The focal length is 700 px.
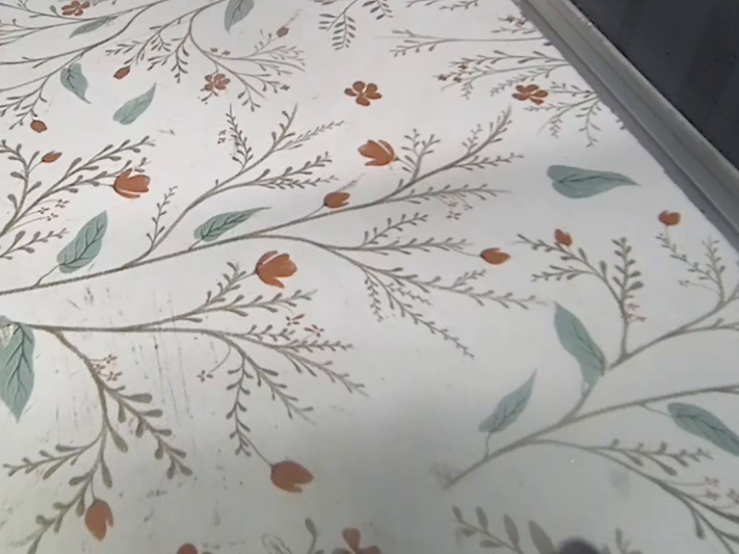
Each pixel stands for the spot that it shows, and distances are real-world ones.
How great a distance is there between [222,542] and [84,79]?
0.224m

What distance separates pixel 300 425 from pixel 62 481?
0.074m

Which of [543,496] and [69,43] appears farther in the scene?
[69,43]

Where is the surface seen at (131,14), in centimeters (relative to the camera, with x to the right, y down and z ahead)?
(-13.2, -13.7, 35.9)

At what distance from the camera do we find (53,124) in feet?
0.984

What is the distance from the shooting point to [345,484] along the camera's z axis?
0.218 m

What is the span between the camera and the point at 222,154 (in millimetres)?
297

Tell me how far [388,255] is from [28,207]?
14.7cm

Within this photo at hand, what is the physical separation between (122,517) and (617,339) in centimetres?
16.7

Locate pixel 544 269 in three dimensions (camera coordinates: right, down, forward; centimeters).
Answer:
(5.8, -0.4, 27.5)

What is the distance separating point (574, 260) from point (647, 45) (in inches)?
7.69

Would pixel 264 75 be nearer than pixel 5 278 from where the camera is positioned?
No

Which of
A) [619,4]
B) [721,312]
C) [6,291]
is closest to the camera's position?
[6,291]

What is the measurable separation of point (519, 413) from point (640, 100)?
0.225 m

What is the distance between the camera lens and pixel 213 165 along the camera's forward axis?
0.293 m

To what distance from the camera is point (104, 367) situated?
0.753 ft

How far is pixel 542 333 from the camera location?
0.258 metres

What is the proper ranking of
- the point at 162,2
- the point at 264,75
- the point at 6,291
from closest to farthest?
the point at 6,291 < the point at 264,75 < the point at 162,2

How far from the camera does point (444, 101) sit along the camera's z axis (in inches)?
13.03

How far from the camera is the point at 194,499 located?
0.208m

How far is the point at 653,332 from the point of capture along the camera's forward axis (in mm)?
263

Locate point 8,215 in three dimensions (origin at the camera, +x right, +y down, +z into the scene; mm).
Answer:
(-149, -22, 264)

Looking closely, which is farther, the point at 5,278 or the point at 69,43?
the point at 69,43
